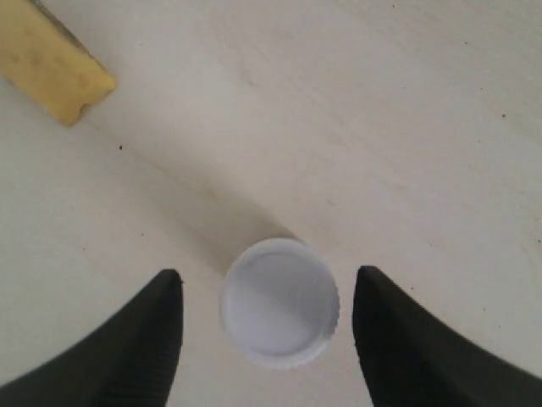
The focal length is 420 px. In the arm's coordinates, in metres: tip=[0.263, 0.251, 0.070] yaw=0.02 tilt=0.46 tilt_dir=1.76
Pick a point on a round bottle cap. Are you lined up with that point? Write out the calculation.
Round bottle cap: at (279, 301)
Where the gripper would land: (268, 295)
Error right in the image ~ 0.003 m
Error up in the image ~ -0.001 m
Image right, in the arm's axes = (cos(yaw), sin(yaw)) = (cos(0.02), sin(0.02)) = (1.000, 0.020)
Image up, in the arm's axes = (-sin(yaw), cos(yaw)) = (-0.020, 1.000)
Move = error right * image right + error up * image up = 0.003 * (1.000, 0.020) + (-0.001) * (-0.020, 1.000) = (0.003, -0.001) m
Goal = tip + move = (0.263, 0.251) + (0.003, -0.001) = (0.266, 0.250) m
Distance to move = sqrt(0.003**2 + (-0.001)**2) = 0.003 m
Lined up (within 0.02 m)? 0.003 < 0.02, so yes
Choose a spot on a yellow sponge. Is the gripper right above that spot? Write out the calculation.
Yellow sponge: at (46, 63)
Where the gripper would land: (268, 295)
Error right in the image ~ -0.107 m
Error up in the image ~ 0.093 m
Image right, in the arm's axes = (cos(yaw), sin(yaw)) = (cos(0.02), sin(0.02)) = (1.000, 0.020)
Image up, in the arm's axes = (-sin(yaw), cos(yaw)) = (-0.020, 1.000)
Move = error right * image right + error up * image up = -0.107 * (1.000, 0.020) + 0.093 * (-0.020, 1.000) = (-0.109, 0.091) m
Goal = tip + move = (0.263, 0.251) + (-0.109, 0.091) = (0.154, 0.342) m
Distance to move = sqrt((-0.109)**2 + 0.091**2) = 0.142 m
Lined up (within 0.02 m)? 0.142 >= 0.02, so no
